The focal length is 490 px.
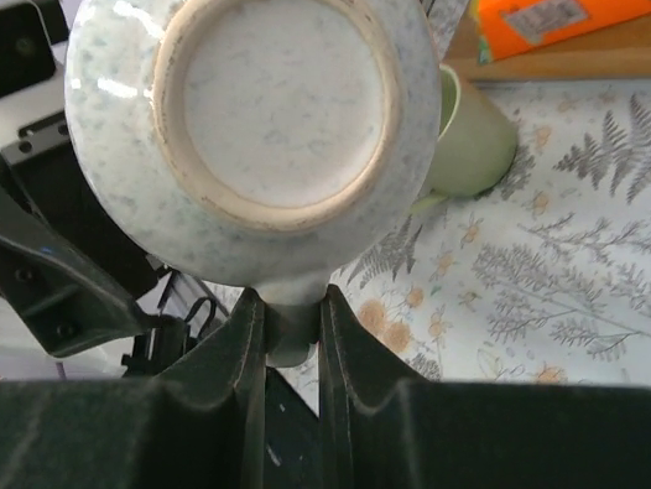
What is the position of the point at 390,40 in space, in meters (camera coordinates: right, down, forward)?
(0.014, -0.043, 0.102)

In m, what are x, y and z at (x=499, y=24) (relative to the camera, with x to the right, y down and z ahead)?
(0.138, -0.176, 0.387)

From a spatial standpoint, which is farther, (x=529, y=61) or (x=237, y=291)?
(x=237, y=291)

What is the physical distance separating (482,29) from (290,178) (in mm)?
362

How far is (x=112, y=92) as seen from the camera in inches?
3.69

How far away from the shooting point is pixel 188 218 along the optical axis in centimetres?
10.2

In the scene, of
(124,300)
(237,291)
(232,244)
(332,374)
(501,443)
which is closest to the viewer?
(501,443)

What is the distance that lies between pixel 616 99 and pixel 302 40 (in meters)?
0.347

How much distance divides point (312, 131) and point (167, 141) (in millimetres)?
29

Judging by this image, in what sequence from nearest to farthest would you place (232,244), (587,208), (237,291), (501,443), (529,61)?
(501,443), (232,244), (587,208), (529,61), (237,291)

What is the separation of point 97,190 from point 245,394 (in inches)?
2.37

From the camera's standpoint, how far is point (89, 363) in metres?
0.542

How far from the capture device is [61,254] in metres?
0.173

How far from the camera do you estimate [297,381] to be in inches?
21.24

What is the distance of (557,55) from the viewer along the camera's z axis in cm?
39.2

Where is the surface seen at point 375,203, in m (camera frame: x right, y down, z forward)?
(0.011, -0.010, 0.114)

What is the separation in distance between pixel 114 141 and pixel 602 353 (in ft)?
1.059

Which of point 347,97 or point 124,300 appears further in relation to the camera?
point 124,300

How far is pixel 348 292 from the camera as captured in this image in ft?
1.709

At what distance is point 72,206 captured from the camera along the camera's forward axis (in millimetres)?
231

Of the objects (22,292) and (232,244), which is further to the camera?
(22,292)

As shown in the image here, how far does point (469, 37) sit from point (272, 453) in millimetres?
478

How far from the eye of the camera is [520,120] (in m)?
0.418
